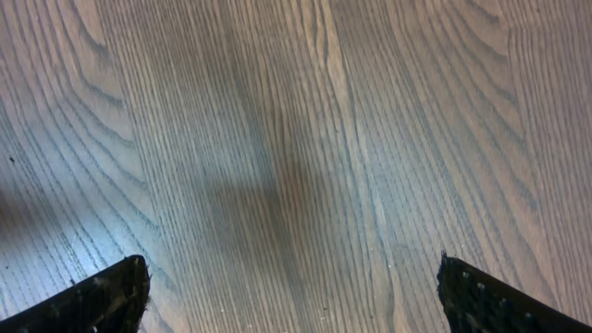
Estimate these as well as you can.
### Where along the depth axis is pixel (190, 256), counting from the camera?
About 8.8 in from the camera.

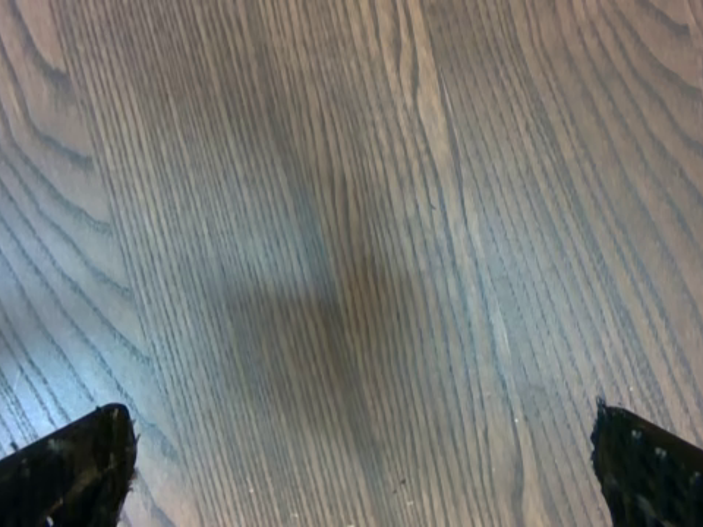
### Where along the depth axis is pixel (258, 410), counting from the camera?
About 8.9 in from the camera.

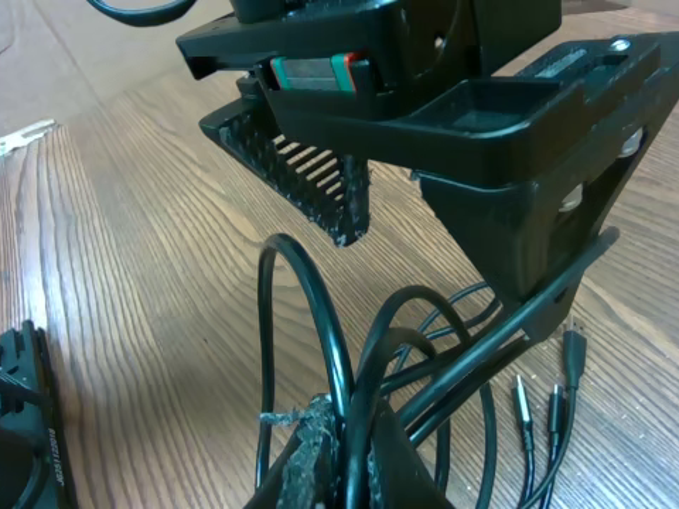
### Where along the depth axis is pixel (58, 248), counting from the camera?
About 19.9 in from the camera.

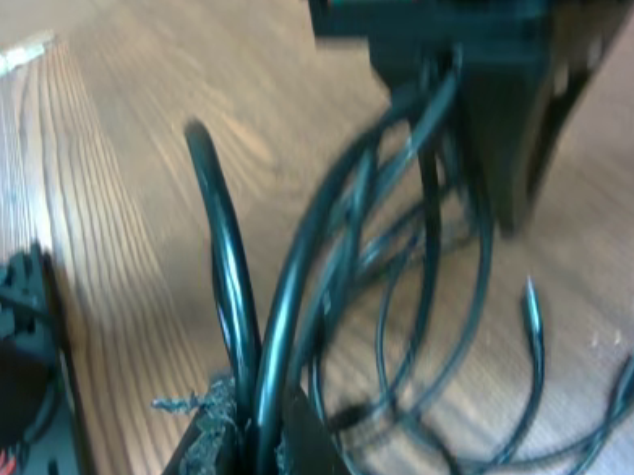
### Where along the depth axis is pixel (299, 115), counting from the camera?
About 17.9 in from the camera.

